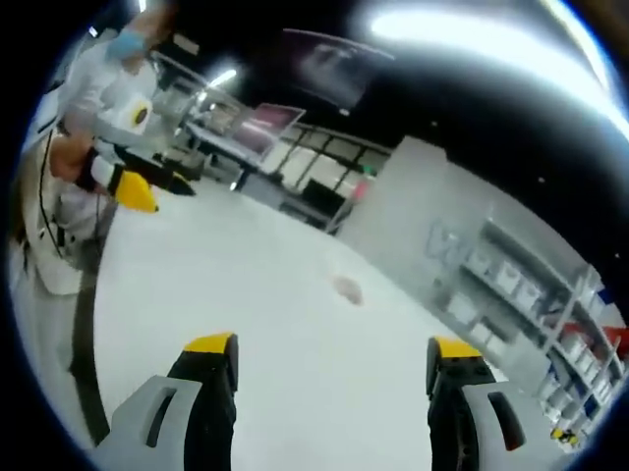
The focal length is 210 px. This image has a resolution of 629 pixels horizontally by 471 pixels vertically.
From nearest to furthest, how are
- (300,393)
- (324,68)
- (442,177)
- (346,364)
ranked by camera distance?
(300,393), (346,364), (324,68), (442,177)

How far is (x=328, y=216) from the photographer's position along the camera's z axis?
3.131 metres

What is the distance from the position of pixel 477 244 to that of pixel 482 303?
70.4 cm

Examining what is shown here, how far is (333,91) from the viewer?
593mm

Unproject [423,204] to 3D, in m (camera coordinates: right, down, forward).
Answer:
(1.291, -0.515, 2.525)

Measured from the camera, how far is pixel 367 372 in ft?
0.767

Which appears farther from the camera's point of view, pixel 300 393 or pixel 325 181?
pixel 325 181

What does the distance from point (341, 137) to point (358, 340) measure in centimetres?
462.0

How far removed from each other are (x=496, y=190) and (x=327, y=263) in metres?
2.723

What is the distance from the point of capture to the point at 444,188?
94.90 inches

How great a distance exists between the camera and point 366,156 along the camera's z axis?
147.85 inches

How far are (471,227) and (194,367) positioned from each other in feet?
9.083

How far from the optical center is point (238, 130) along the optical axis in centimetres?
78.6

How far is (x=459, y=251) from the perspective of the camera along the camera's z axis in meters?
2.128

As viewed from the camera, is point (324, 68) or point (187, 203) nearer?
point (187, 203)

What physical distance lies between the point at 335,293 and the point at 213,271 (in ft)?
0.872

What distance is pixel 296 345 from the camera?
0.691 feet

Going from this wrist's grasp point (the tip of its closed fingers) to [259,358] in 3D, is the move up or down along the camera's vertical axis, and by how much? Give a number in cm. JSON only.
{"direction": "down", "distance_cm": 5.0}

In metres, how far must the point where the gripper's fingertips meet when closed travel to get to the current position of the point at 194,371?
0.093

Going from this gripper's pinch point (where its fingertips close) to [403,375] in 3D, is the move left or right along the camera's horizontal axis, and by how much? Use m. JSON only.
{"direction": "right", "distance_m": 0.113}

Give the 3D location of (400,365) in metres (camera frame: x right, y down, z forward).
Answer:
(0.128, 0.209, 0.296)

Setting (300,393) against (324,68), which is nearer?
(300,393)

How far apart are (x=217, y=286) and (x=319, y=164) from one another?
4.470 m

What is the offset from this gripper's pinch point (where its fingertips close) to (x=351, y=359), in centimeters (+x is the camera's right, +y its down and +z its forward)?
(2.3, 9.9, 11.6)

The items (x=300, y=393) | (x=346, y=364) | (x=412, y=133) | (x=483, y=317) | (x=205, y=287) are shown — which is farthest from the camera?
(x=412, y=133)

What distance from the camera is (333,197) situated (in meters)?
3.373

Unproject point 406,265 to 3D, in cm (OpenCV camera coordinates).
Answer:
(100.6, 27.6, 246.0)
